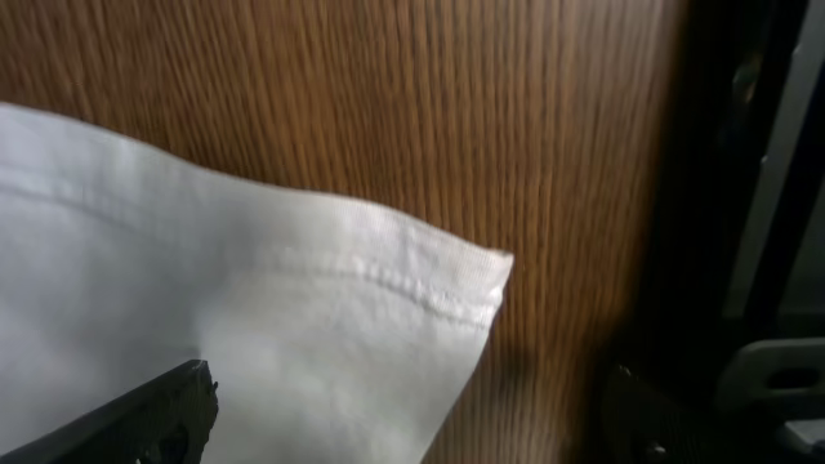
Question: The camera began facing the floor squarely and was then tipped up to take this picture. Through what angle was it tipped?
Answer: 22°

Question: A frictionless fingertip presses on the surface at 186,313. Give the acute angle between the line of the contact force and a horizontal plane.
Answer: 89°

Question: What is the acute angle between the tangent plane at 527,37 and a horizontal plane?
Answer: 0°

